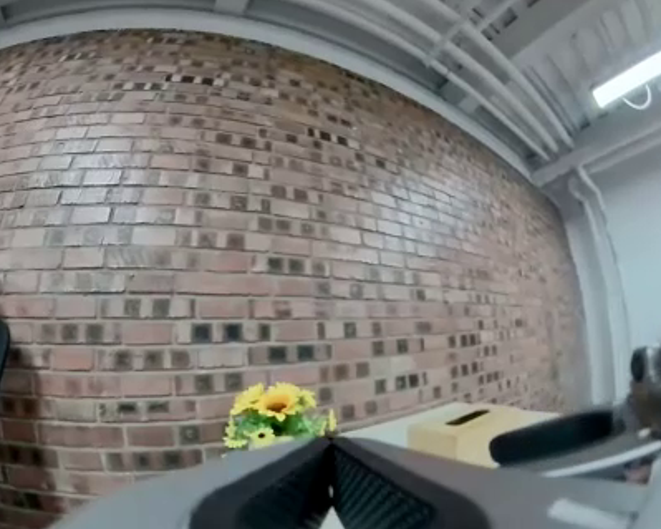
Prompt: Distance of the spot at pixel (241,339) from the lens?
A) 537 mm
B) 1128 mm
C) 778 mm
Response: A

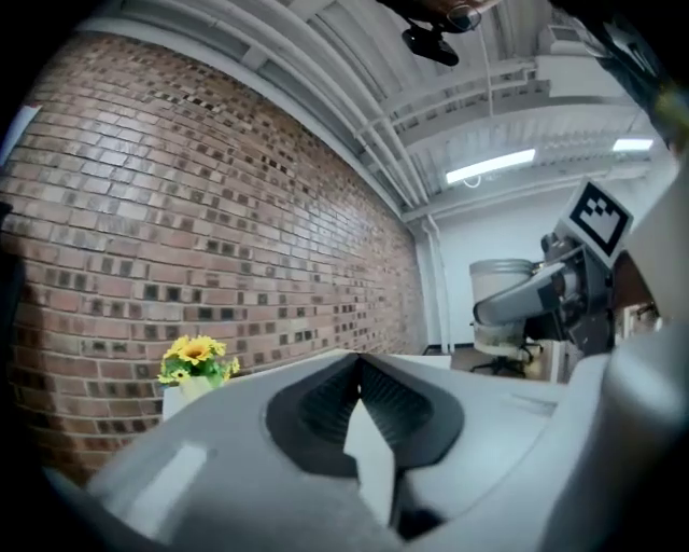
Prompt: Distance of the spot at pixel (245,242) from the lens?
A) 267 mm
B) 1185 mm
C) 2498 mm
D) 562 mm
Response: D

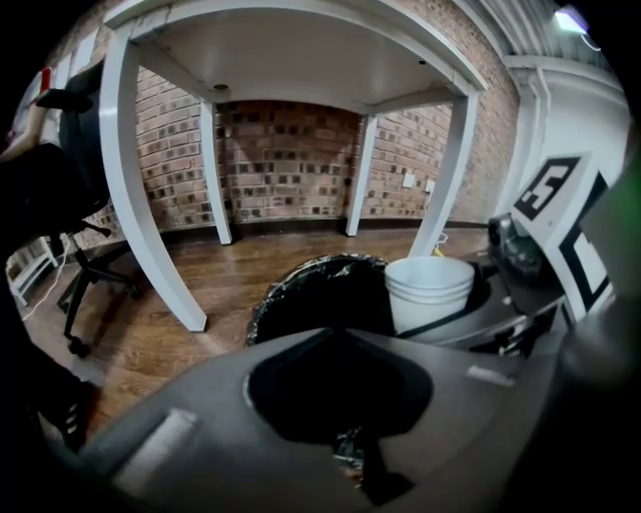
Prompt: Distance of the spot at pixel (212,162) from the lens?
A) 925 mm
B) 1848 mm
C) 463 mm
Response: C

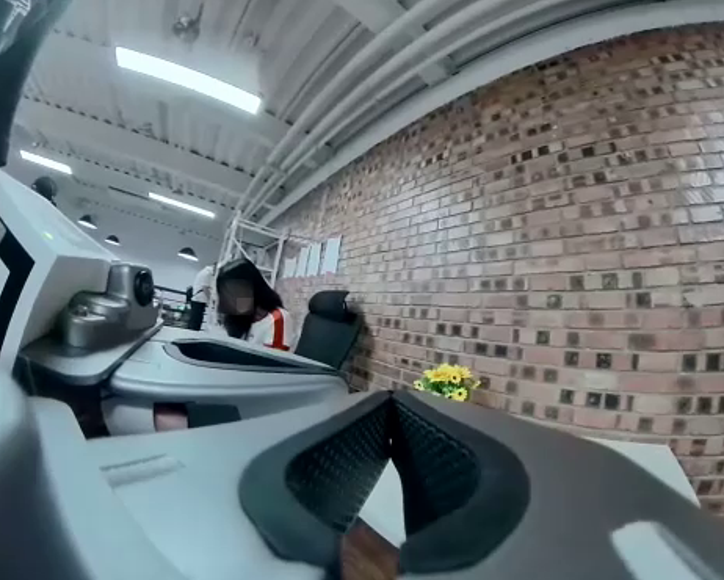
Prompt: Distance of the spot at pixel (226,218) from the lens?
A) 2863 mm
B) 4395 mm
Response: B

